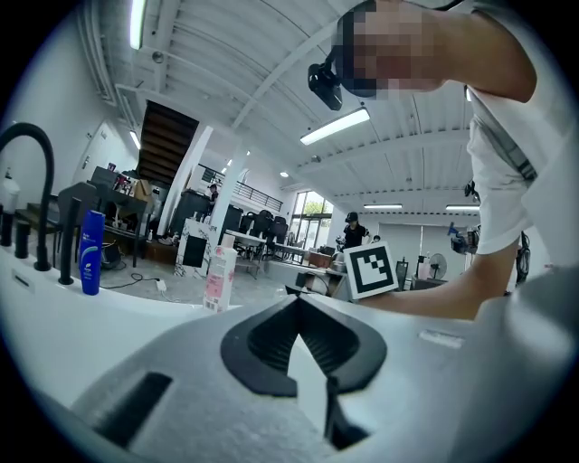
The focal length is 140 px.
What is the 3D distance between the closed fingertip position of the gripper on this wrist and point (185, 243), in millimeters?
2107

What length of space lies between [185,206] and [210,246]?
1027 millimetres

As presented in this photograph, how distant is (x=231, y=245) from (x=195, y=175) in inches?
161.75

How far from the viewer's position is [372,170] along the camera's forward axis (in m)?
2.821

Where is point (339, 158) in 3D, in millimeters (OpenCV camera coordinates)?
(1032, -1505, 2599)

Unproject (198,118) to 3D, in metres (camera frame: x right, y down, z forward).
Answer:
(-1.792, -2.182, 1.900)

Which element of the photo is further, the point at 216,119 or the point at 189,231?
the point at 216,119

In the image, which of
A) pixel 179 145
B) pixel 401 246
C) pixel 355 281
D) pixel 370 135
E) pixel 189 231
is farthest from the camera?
pixel 401 246

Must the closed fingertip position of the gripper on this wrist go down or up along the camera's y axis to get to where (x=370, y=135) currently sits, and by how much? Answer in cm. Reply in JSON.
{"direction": "up", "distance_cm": 171.9}

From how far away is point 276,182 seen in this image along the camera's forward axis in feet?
19.632

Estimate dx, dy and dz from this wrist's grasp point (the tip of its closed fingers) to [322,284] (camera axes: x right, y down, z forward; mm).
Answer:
(34, 19, 62)

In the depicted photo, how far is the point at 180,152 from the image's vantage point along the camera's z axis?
8.238 ft

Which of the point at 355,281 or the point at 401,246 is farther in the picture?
the point at 401,246

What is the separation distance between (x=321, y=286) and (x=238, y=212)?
301.0 centimetres

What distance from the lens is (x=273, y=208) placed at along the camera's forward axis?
19.993ft

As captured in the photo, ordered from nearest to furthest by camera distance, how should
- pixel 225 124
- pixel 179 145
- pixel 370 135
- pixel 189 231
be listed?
1. pixel 189 231
2. pixel 370 135
3. pixel 225 124
4. pixel 179 145

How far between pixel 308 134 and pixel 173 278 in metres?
2.927

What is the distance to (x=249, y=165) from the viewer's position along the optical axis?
630.7 centimetres

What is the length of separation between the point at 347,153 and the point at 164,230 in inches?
149.76

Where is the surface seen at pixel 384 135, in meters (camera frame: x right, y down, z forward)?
(1.598, -1.627, 1.788)

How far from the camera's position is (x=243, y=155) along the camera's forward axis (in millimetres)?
2574

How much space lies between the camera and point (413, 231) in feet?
13.342

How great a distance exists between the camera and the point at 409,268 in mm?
3954

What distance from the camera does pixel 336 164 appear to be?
107.94 inches

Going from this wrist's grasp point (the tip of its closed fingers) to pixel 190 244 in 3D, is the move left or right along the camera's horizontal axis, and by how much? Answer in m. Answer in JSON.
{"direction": "left", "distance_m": 1.416}

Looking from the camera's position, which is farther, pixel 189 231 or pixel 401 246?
pixel 401 246

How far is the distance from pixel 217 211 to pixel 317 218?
3870 millimetres
